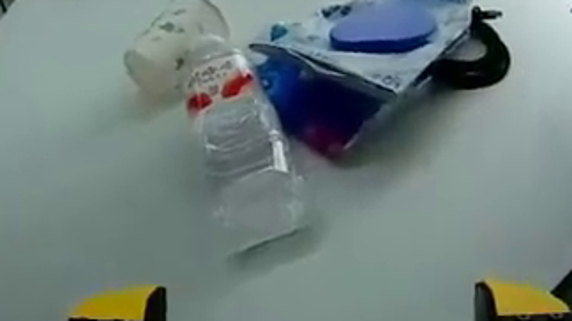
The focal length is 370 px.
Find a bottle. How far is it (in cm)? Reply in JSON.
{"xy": [233, 147], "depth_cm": 19.8}
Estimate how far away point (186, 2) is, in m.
0.308
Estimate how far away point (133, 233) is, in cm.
21.3
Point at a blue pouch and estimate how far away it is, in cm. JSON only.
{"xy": [366, 44], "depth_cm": 25.9}
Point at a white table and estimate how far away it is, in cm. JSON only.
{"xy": [60, 164], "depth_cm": 26.3}
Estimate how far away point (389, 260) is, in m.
0.190
